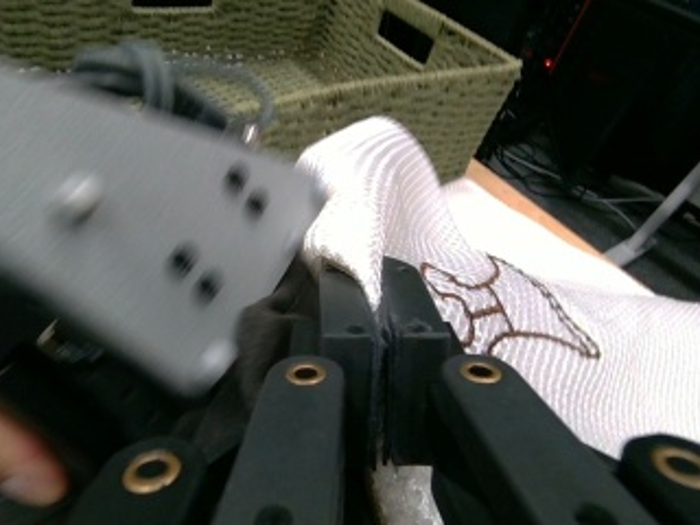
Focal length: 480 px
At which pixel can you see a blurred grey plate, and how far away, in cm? (79, 206), 5.7 centimeters
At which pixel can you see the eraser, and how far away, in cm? No eraser in this image.
